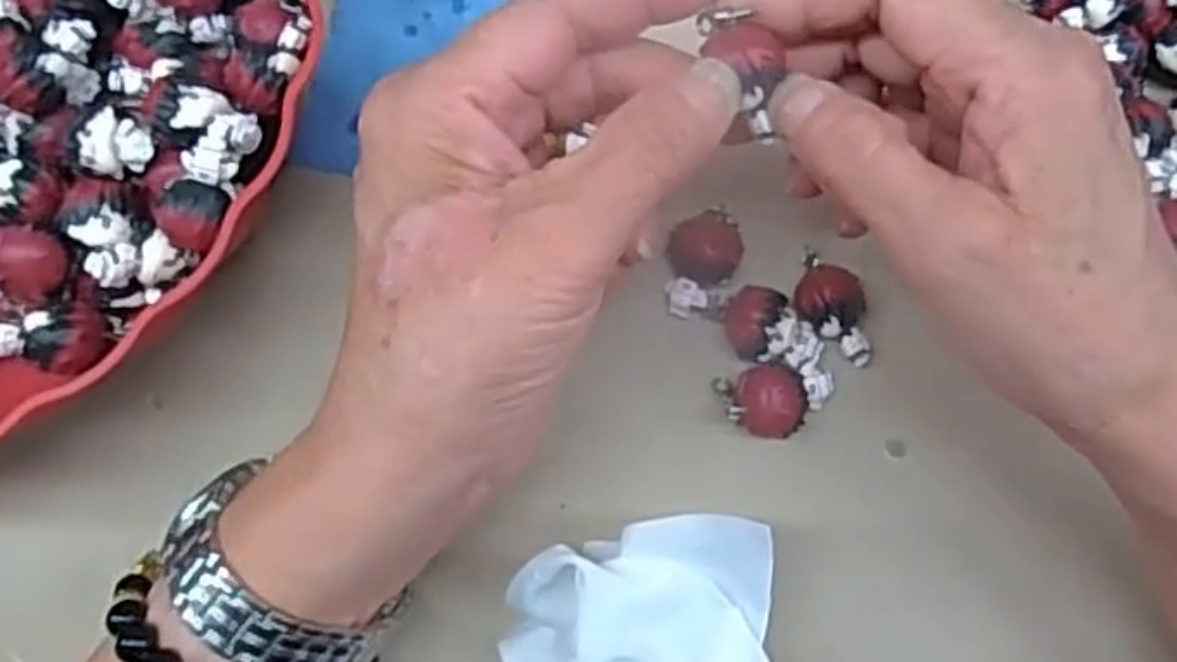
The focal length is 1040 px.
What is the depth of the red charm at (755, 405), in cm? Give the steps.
Opposite edges: (716, 393), (806, 393)
Actual span: about 2.5 cm
Span in pixels = 806 - 716 = 90 px
Distance from the camera = focal length * actual span / span in pixels = 1040 * 2.5 / 90 = 28.9 cm
